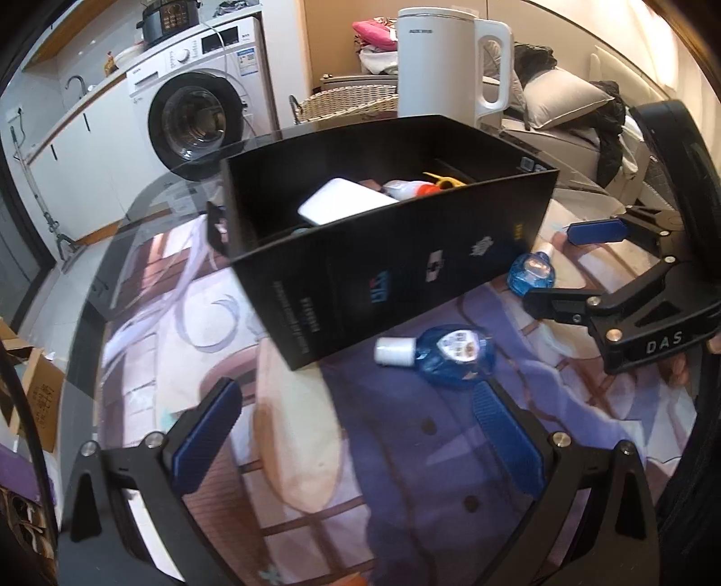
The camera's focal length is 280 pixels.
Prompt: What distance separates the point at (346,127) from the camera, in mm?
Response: 168mm

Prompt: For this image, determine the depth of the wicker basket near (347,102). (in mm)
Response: 916mm

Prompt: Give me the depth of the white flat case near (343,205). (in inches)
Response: 6.7in

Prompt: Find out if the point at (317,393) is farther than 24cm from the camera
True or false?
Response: false

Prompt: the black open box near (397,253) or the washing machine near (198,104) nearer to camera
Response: the black open box

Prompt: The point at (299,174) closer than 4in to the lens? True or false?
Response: false

